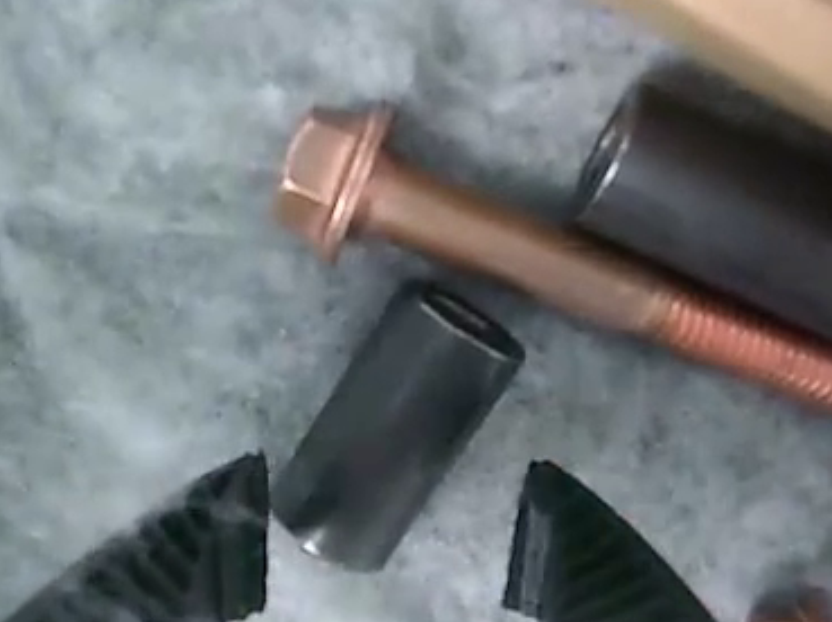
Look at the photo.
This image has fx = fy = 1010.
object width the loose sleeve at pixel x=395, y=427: 0.7 inches
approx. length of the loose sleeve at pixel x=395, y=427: 1.5 inches
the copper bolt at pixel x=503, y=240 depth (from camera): 4.8 inches
